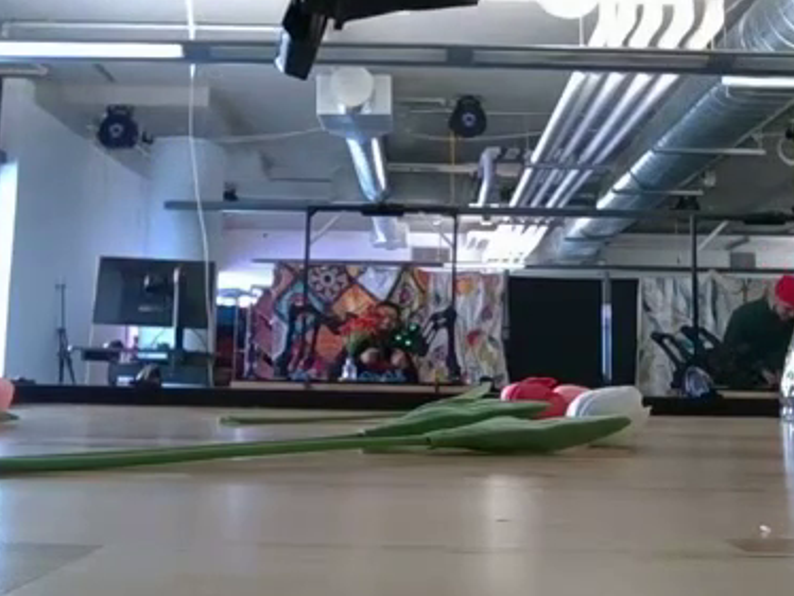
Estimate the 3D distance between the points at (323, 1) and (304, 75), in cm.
4.9
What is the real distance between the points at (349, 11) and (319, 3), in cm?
2.0
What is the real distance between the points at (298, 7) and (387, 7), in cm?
5.9
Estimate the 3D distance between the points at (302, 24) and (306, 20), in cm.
0.5
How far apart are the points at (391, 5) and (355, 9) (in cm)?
1.9
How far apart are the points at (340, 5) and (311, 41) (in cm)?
3.4
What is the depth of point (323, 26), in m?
0.436
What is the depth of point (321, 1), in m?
0.371
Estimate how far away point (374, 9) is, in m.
0.368
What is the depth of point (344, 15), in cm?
36.8
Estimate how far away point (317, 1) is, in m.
0.372
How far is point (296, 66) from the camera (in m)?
0.404
